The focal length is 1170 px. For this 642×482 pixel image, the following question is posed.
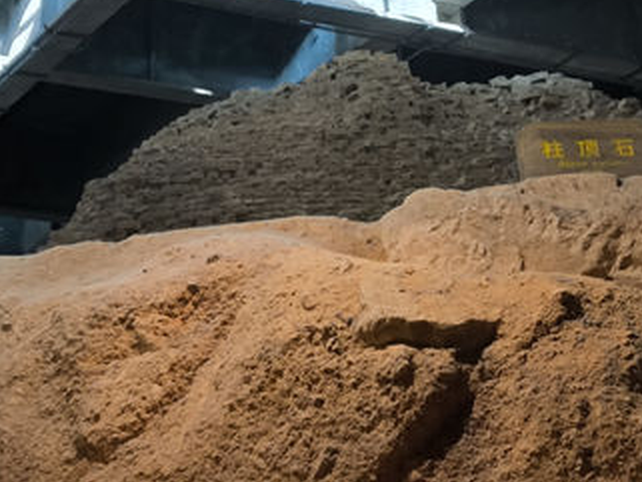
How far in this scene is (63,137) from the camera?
994cm

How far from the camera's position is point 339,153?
9.39m

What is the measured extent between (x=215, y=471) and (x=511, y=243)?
1.25 m

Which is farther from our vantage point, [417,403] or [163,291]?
[163,291]

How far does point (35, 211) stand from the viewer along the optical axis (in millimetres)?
8909

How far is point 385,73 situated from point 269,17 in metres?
1.08

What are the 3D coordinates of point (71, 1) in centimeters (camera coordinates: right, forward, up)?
(-185, 852, 177)

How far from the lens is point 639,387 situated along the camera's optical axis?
10.5 ft

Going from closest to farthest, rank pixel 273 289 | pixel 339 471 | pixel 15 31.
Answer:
pixel 339 471, pixel 273 289, pixel 15 31

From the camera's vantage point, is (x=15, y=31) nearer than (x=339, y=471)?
No

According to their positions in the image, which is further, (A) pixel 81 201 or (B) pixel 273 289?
(A) pixel 81 201

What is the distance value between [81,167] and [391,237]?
6.15 metres

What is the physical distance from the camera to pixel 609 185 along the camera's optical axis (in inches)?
165

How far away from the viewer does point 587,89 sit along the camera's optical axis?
849 cm

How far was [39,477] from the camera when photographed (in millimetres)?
3848

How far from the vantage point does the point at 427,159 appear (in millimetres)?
9423

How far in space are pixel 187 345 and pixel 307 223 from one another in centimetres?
93

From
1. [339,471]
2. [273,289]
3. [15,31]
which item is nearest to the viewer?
[339,471]

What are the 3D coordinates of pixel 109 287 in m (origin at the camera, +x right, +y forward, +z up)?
(-0.78, 4.30, -0.17)

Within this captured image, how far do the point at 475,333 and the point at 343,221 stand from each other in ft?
4.48

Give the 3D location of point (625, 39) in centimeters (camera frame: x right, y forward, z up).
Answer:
(190, 732, 126)

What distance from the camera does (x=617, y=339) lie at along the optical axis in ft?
10.9

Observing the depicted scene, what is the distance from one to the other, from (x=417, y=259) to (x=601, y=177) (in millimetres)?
784
